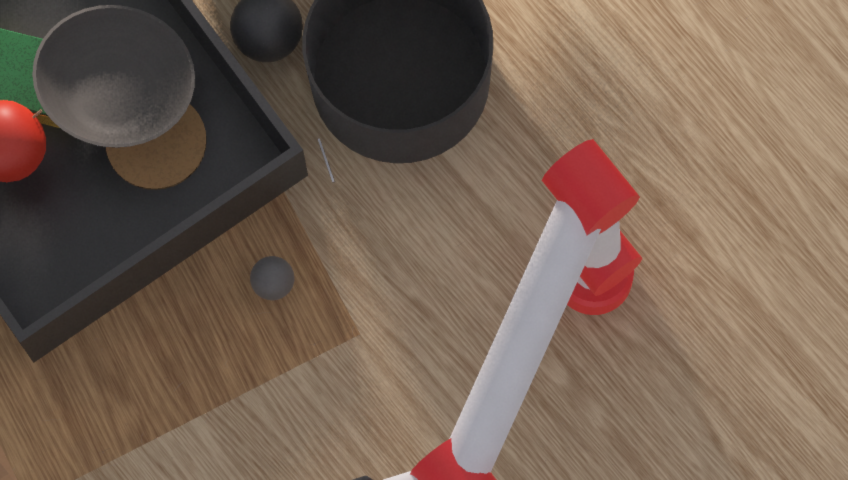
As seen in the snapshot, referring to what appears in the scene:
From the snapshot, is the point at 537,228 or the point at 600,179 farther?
the point at 537,228

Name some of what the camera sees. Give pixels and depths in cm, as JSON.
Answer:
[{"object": "ball", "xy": [266, 28], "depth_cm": 242.6}]

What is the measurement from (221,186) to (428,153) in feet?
0.626

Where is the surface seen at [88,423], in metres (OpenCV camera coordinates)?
(-0.298, 0.163, 2.391)

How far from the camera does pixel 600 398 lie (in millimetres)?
2390

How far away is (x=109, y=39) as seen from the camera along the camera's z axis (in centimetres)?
245.6

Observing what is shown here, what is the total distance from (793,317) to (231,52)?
22.41 inches

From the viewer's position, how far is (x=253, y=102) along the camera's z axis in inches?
94.99

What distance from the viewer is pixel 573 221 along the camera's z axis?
2.107 meters

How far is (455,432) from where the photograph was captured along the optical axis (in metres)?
2.147

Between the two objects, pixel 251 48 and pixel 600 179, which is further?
pixel 251 48

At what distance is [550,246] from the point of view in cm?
211.4

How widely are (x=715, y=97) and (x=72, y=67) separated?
0.588m

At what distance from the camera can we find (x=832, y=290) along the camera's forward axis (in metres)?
2.414

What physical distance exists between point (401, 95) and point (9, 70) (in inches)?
14.08

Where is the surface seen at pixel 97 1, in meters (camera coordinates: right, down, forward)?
(-0.303, -0.222, 2.501)

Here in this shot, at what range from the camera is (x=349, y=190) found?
8.032ft
